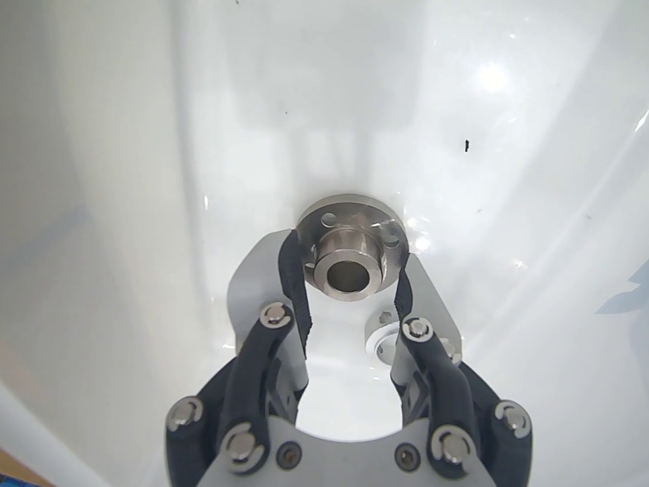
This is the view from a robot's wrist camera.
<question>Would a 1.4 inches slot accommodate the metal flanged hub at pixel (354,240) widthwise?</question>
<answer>no</answer>
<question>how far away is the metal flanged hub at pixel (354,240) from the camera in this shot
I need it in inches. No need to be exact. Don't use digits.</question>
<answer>five inches</answer>
